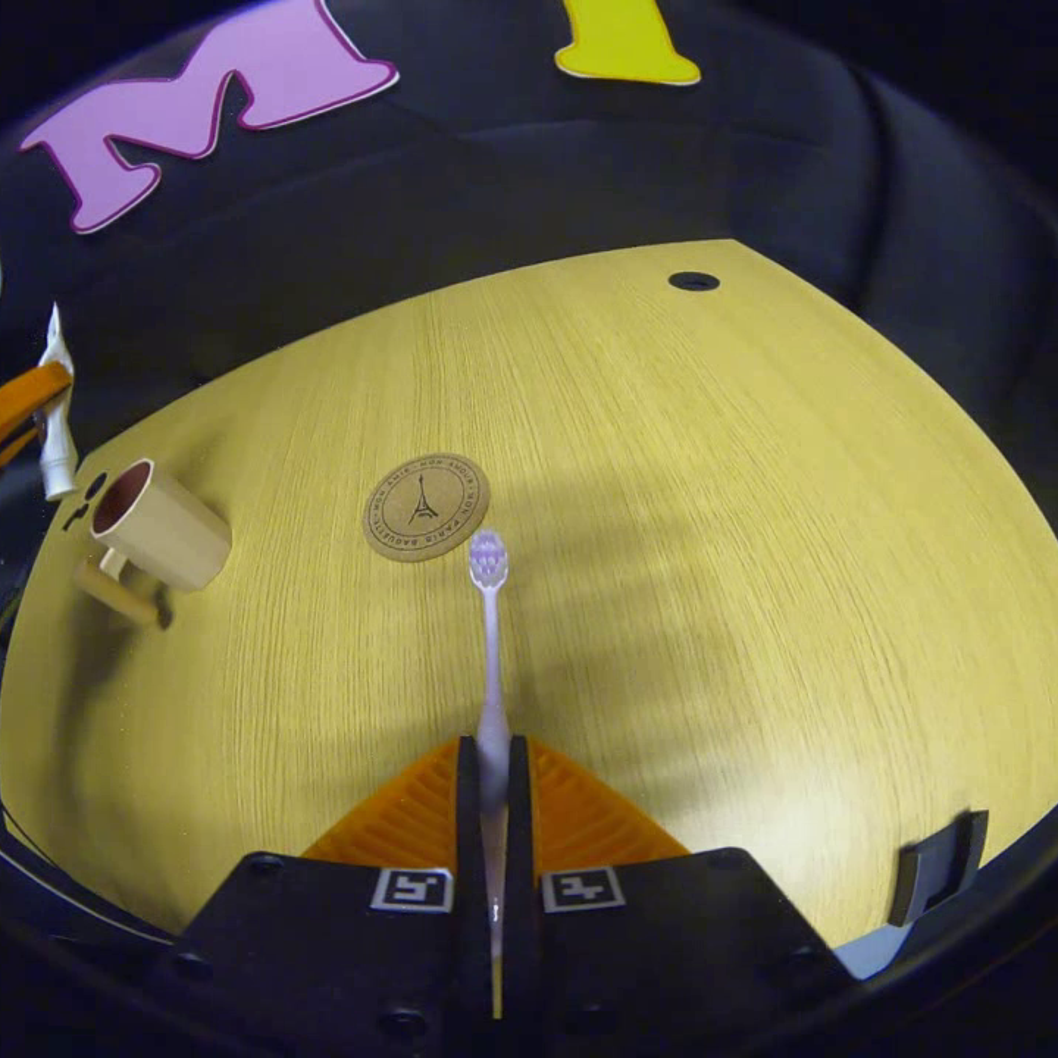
Query: Of left or right, which half of the picture lacks the cup?
1) right
2) left
Result: 1
Query: If the photo were flipped horizontally, which side would the cup be on, left or right?
1) right
2) left
Result: 1
